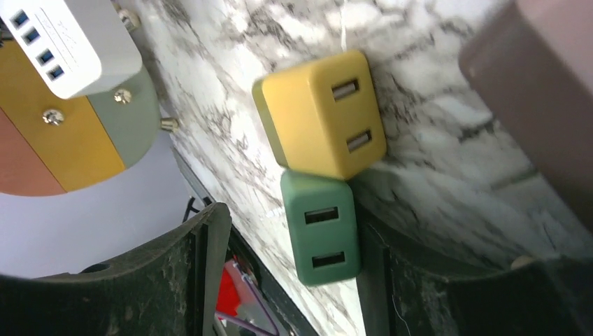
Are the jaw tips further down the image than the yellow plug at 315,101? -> yes
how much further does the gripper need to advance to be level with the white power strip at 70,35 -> 8.1 cm
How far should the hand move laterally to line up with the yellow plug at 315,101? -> right 1.1 cm
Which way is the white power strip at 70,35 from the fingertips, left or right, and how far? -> left 12.0 cm
